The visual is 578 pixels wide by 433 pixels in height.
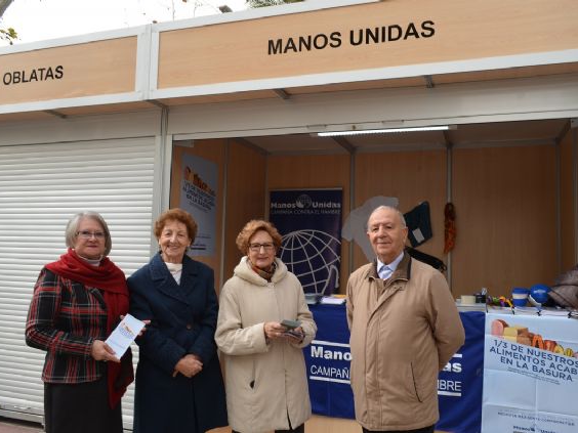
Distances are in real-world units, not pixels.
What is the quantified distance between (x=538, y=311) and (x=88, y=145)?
3.98 m

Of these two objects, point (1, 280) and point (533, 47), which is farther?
point (1, 280)

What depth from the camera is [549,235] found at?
225 inches

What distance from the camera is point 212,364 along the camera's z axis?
2897 mm

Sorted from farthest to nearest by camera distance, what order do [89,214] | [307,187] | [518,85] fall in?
[307,187] > [518,85] > [89,214]

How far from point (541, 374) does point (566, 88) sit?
190cm

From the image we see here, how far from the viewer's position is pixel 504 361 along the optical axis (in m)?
3.65

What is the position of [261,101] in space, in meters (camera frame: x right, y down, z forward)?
(-0.21, -0.91, 4.21)

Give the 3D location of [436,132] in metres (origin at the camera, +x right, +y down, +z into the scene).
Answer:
(1.55, -0.89, 5.56)

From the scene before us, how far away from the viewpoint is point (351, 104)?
3.95 m

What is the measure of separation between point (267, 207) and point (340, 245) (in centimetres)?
110

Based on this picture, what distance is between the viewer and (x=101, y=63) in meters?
4.54

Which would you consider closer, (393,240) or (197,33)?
(393,240)

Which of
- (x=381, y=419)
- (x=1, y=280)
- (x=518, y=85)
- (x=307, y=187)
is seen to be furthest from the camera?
(x=307, y=187)

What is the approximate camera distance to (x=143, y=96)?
4.32 metres

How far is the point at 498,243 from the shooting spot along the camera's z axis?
5.92 meters

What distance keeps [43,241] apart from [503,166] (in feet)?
16.0

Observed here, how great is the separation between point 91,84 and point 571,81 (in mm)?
3699

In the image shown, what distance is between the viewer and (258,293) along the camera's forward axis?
9.39 ft

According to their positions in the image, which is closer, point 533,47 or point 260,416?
point 260,416

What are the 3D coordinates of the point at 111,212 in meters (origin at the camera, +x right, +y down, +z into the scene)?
(-1.57, -0.04, 4.73)

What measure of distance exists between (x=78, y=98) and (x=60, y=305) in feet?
8.21

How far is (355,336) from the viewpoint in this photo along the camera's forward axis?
258cm
